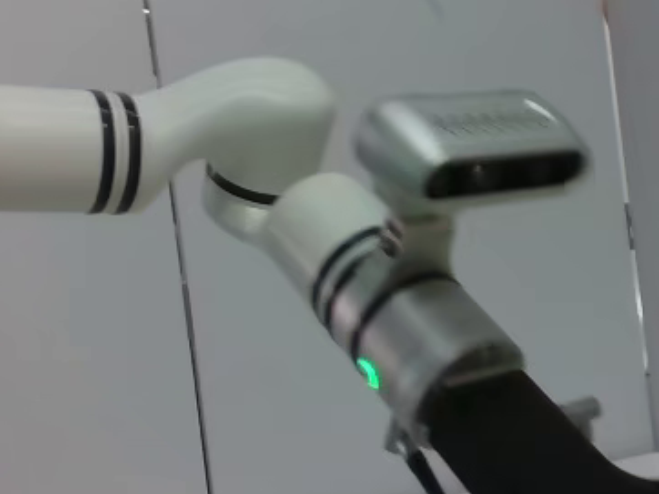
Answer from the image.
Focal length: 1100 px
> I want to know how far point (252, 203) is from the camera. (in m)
0.579
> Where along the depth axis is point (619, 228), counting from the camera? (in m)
0.972
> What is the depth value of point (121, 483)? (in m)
0.888
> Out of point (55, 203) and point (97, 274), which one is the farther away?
point (97, 274)
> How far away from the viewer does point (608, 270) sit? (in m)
0.975
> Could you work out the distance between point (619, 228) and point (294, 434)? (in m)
0.339
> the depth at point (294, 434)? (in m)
0.919
